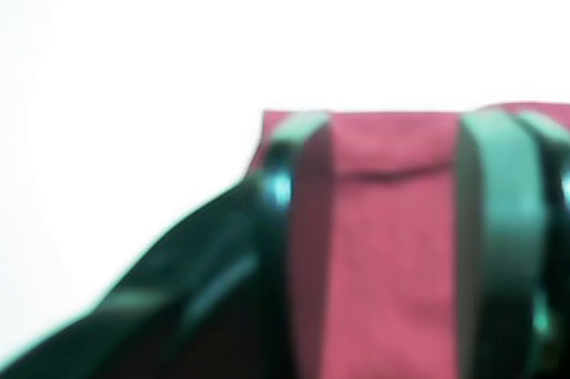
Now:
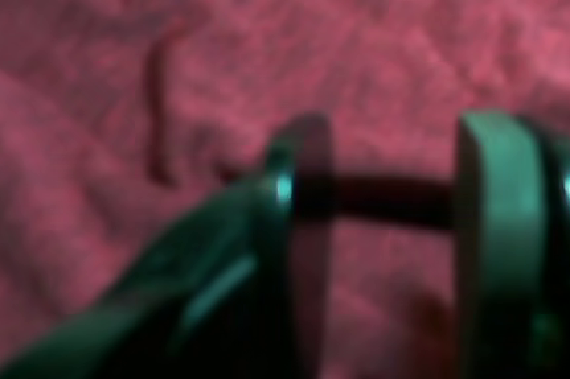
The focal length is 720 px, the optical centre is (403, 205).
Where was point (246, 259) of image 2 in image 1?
on the gripper
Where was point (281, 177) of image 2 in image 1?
on the gripper
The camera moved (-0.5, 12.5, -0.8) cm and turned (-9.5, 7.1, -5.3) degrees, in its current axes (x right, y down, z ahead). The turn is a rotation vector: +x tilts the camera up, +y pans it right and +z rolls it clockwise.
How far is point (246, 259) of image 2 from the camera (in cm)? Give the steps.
Same point in image 1: it moves with the camera, so can't triangulate
Depth ≈ 9.3 cm
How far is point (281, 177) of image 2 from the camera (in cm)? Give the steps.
Same point in image 1: it moves with the camera, so can't triangulate
Depth ≈ 9.7 cm
